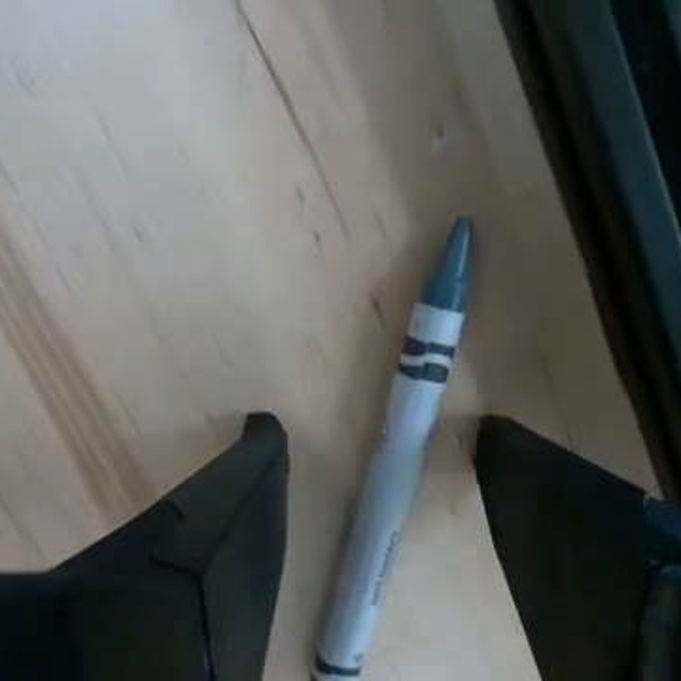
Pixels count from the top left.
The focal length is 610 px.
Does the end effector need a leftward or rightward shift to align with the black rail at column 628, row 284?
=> right
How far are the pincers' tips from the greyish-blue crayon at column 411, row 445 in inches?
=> 0.4
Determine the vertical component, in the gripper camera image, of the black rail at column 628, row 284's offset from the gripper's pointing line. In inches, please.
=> up by 1.2
